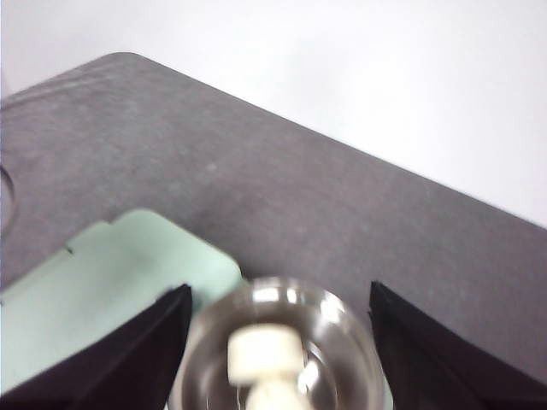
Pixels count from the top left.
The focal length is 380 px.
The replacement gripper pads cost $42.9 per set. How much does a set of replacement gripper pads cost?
$42.9 per set
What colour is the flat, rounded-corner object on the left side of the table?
It is pale green.
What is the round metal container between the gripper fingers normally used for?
It is normally used for holding or mixing food.
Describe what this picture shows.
Two black gripper fingers reach towards a shiny metal bowl holding pale items, beside a flat pale green object on a dark tabletop with a white background behind it.
How far away does the spot seen at x=264, y=355 sit from the point where this was shot, in m? Roughly is fine.
0.30 m
How far away does the point at x=183, y=375 sit from the point where this was shot, in m? Roughly is fine.
0.28 m
